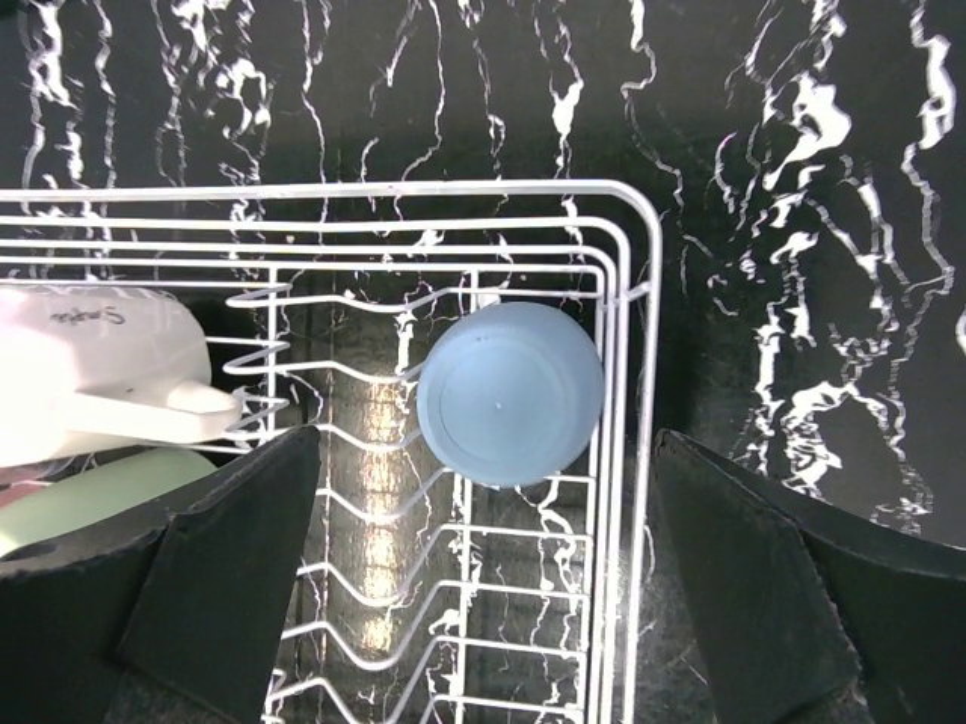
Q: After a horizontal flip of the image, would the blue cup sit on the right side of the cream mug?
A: no
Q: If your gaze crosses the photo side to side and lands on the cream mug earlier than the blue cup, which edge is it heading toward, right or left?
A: right
